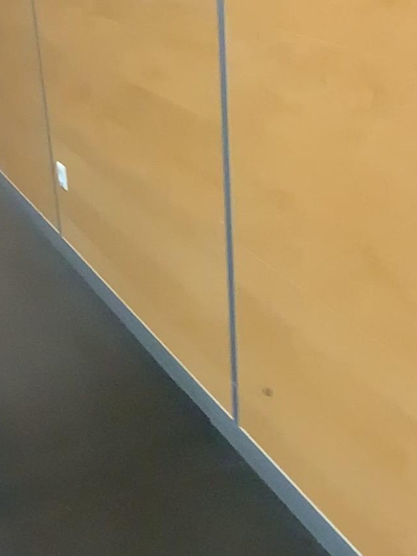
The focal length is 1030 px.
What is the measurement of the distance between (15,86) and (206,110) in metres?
1.91

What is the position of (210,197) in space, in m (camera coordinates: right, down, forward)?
(0.00, -0.19, 2.46)

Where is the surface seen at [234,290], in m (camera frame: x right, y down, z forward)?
(0.06, 0.03, 2.45)

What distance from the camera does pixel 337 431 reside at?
6.80 ft

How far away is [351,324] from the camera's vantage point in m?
1.94

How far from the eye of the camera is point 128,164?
9.88 ft

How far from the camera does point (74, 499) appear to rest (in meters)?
2.44

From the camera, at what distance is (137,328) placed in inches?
129

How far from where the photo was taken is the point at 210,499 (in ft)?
7.94

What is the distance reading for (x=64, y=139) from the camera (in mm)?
3623

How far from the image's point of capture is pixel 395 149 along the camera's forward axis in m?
1.69

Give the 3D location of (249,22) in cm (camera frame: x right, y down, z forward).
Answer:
(8, -51, 210)

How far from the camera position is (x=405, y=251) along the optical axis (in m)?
1.72
